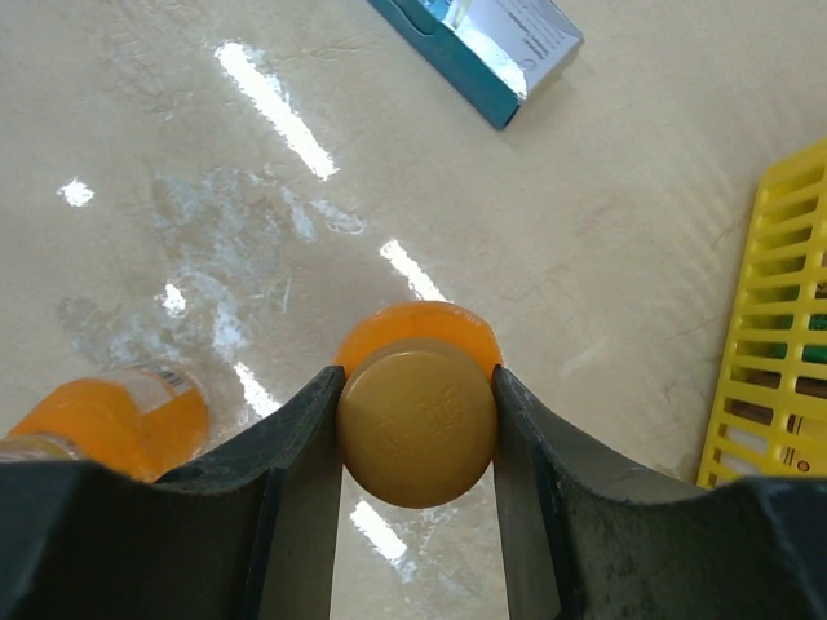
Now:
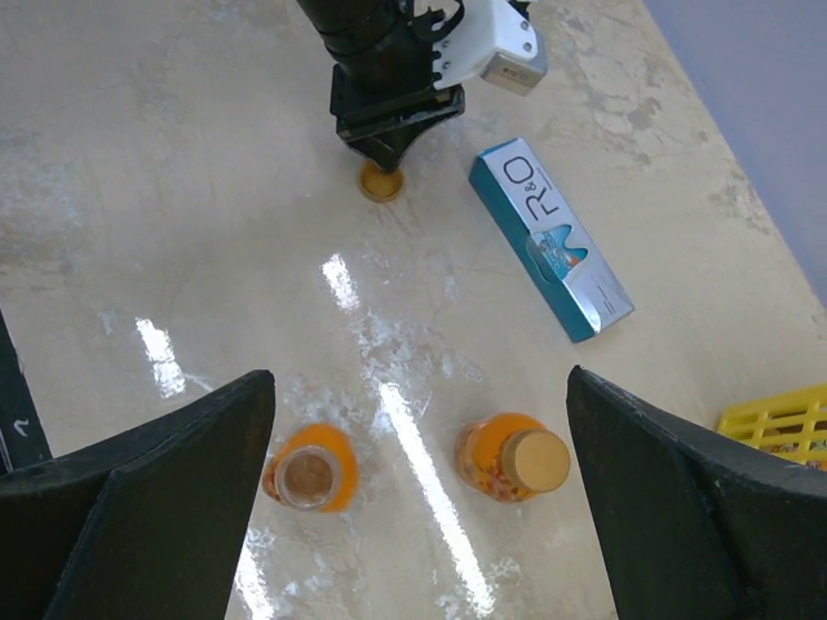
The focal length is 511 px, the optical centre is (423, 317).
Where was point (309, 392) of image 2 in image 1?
[105, 321]
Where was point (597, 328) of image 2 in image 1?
[522, 91]
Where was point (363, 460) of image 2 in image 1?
[216, 396]
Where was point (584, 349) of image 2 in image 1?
[518, 136]
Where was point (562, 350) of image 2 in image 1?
[483, 148]
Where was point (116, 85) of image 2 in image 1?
out of view
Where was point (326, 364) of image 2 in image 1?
[116, 274]
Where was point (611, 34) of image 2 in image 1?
out of view
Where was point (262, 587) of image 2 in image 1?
hidden
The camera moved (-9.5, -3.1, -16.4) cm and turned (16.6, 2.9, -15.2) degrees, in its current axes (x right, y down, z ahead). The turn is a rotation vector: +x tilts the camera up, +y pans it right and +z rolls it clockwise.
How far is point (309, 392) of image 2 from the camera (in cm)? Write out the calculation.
In image 1: (105, 321)
Lens distortion: small
With the camera's turn undone = (105, 321) rotated by (-16.6, -2.9, 15.2) degrees = (52, 380)
Parallax in x = 52 - 309 = -257 px
Pixels from centre = 52 - 423 = -371 px
Depth = (focal length * move right - pixels from centre * move ahead) / parallax = (511 * (-9.5) - (-371) * (-16.4)) / (-257) = (-4854.5 - 6084.4) / (-257) = -10938.9 / (-257) = 42.6 cm
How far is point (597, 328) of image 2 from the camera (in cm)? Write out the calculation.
In image 1: (522, 91)
Lens distortion: small
With the camera's turn undone = (522, 91) rotated by (-16.6, -2.9, 15.2) degrees = (522, 279)
Parallax in x = 522 - 597 = -75 px
Pixels from centre = 522 - 423 = 99 px
Depth = (focal length * move right - pixels from centre * move ahead) / parallax = (511 * (-9.5) - 99 * (-16.4)) / (-75) = (-4854.5 - (-1623.6)) / (-75) = -3230.9 / (-75) = 43.1 cm
